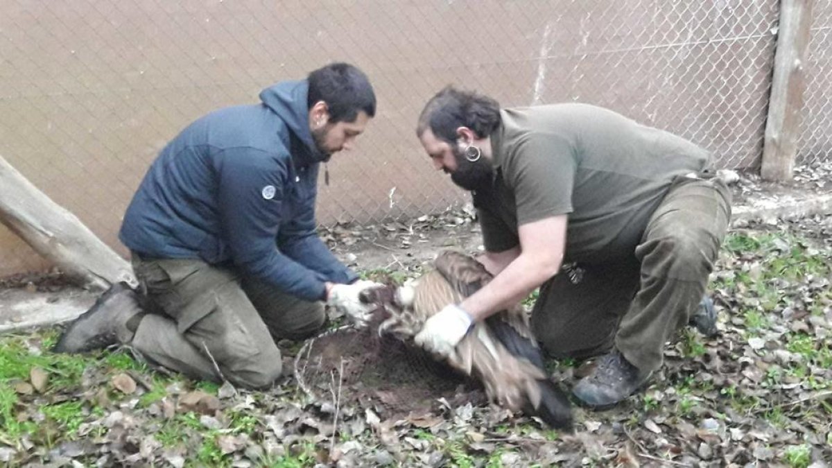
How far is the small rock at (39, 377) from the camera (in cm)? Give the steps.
Endpoints: (39, 367), (39, 392)
Real size ≈ 10.9 cm
Apparent size = 392 − 367 = 25 px
Focal length ≈ 980 px
Distance = focal length × real size / apparent size = 980 × 10.9 / 25 = 427.3 cm
